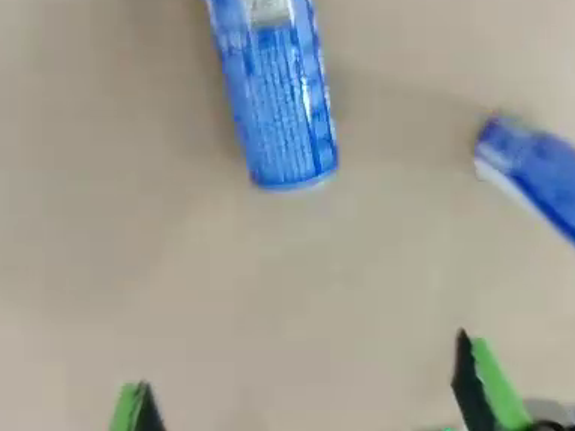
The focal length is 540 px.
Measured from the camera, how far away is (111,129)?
29.1 centimetres

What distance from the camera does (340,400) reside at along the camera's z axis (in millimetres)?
440

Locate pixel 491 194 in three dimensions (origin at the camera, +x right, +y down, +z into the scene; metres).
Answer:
(0.151, -0.016, 0.385)

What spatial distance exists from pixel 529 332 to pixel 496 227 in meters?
0.14

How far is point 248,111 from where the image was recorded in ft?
0.88

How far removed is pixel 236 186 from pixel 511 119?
19.7cm

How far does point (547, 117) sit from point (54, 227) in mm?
346

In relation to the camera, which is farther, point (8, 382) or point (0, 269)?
point (8, 382)

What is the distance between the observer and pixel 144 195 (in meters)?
0.31

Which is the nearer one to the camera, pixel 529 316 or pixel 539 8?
pixel 539 8

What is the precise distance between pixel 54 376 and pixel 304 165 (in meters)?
0.24

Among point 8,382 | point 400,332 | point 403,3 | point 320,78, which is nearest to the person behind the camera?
point 320,78

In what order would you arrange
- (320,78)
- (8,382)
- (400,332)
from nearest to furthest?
1. (320,78)
2. (8,382)
3. (400,332)

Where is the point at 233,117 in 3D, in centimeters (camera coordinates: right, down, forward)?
(-3.1, -5.6, 30.7)

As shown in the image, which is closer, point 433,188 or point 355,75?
point 355,75

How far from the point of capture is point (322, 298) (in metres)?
0.38

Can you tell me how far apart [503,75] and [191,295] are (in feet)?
0.84

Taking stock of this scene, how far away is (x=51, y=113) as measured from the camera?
27.7 centimetres

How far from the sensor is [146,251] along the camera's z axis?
13.00 inches

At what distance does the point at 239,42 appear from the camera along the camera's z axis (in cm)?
24.7

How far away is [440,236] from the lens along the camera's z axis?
0.39 meters

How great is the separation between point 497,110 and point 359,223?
0.410 ft

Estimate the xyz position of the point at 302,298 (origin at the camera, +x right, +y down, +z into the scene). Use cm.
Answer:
(1.1, 5.8, 37.9)
